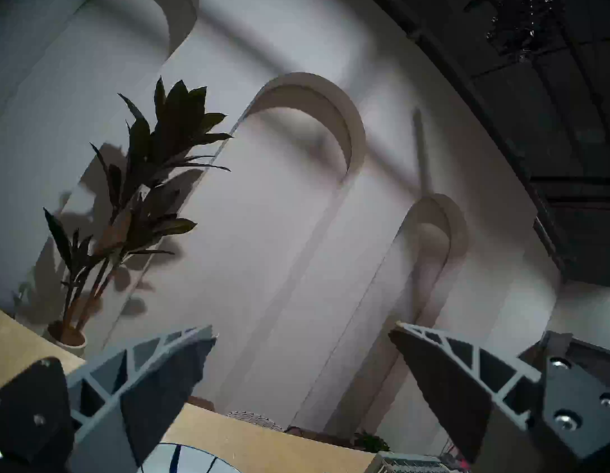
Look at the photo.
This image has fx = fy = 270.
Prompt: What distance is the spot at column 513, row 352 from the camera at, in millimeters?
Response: Approximately 3072 mm

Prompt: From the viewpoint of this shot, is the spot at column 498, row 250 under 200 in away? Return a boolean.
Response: True

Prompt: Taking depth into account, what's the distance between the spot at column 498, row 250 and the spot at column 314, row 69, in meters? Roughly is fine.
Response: Approximately 2.29 m

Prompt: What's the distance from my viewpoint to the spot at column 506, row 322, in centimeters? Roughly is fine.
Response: Approximately 293 cm

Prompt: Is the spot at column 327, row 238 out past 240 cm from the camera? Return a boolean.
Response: False

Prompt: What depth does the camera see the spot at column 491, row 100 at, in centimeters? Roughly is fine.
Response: Approximately 290 cm

